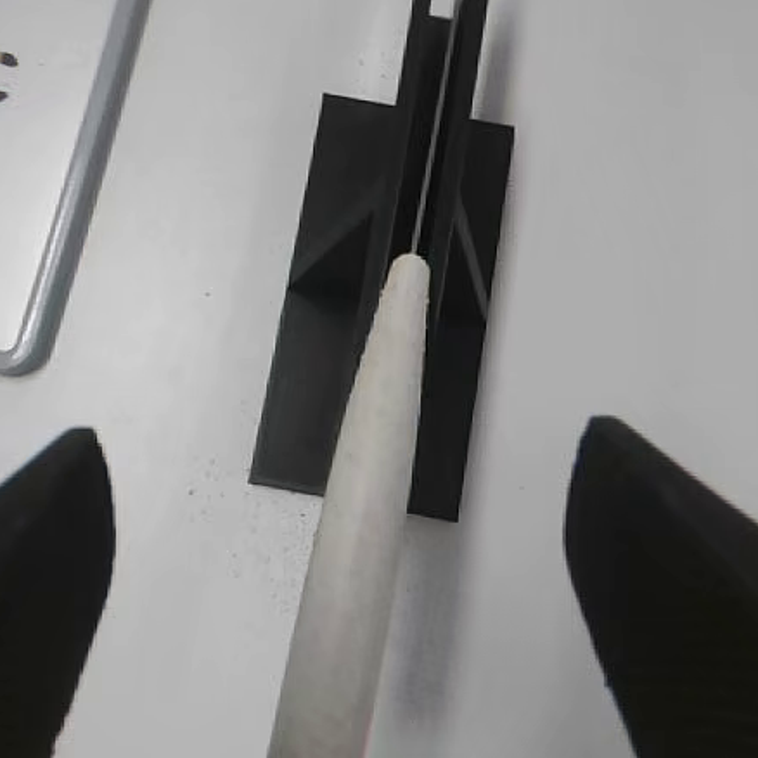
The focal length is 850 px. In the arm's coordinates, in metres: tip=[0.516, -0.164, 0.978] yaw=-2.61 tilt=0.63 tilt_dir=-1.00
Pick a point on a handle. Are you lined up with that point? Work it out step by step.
Handle: at (369, 499)
Spot straight below the gripper: (350, 486)
Error right in the picture ≈ 0.004 m
Error up in the picture ≈ -0.003 m
Picture right, in the arm's axes = (cos(yaw), sin(yaw)) = (cos(-2.61), sin(-2.61)) = (-0.862, -0.507)
Picture up, in the arm's axes = (-sin(yaw), cos(yaw)) = (0.507, -0.862)
Move = error right × picture right + error up × picture up = 0.004 × (-0.862, -0.507) + (-0.003) × (0.507, -0.862) = (-0.005, 0.001) m
Goal = tip + move = (0.516, -0.164) + (-0.005, 0.001) = (0.511, -0.163) m
Distance to move = √((-0.005)² + 0.001²) = 0.005 m
Lined up (within 0.02 m)? 0.005 < 0.02, so yes
